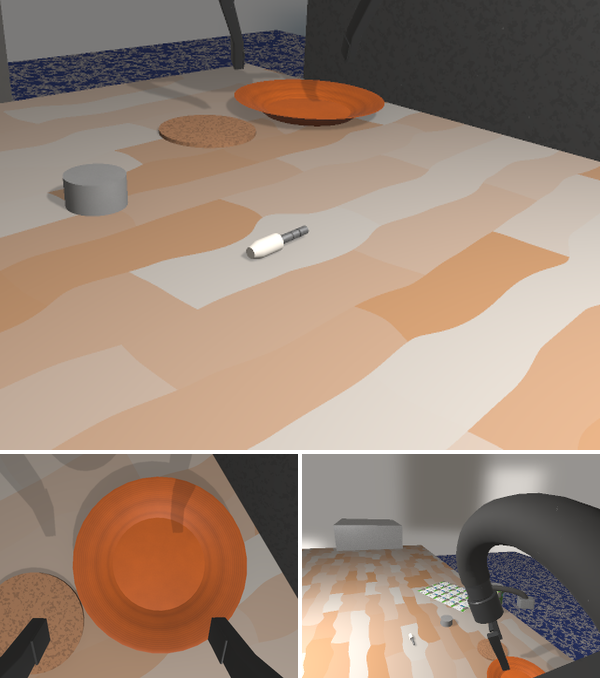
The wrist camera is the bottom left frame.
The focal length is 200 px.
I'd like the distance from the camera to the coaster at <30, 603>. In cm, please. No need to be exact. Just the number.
18
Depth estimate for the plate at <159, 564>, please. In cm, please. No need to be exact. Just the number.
20
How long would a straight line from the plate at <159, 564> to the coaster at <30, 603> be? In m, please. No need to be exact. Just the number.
0.13
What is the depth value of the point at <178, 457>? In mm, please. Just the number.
215
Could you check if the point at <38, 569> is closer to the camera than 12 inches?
yes
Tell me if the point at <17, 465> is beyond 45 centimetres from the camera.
no
